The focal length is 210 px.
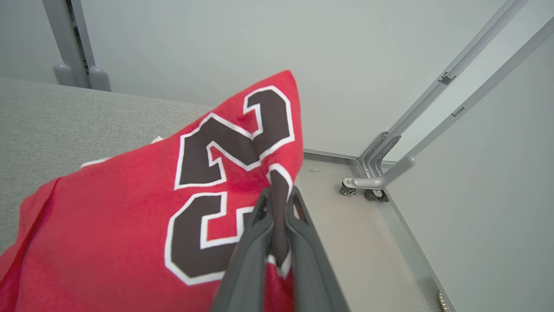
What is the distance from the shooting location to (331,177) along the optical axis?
35.82 inches

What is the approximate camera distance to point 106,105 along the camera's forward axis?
291mm

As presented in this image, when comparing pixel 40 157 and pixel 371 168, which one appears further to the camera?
pixel 371 168

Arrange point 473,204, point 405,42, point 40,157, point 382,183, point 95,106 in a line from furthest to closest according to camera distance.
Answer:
1. point 382,183
2. point 405,42
3. point 473,204
4. point 95,106
5. point 40,157

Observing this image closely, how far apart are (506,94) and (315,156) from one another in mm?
616

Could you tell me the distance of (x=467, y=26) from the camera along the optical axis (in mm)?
564

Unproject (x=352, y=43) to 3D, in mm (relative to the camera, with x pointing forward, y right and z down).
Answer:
(572, 206, -350)

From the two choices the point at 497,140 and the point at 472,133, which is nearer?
the point at 497,140

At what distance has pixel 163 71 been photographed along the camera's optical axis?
55.0 centimetres

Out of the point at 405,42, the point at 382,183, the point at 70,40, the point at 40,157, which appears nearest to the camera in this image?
the point at 40,157

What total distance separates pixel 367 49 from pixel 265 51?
0.941 ft

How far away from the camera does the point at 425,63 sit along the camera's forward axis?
64.1 cm

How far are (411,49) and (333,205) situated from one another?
55.3cm

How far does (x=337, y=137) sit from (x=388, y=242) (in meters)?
0.44

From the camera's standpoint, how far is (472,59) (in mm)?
609

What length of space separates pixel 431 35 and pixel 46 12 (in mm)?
925

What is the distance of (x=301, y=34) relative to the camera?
1.755ft

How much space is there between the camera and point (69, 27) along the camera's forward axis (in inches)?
17.29

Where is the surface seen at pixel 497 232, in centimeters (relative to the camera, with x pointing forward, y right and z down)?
(46.9, 51.2, 13.8)

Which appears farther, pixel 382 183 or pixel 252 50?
pixel 382 183

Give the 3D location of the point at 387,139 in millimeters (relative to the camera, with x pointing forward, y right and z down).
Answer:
(845, 443, -132)

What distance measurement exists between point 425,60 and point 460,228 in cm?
49.7

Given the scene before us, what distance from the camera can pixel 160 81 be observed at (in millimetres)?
570
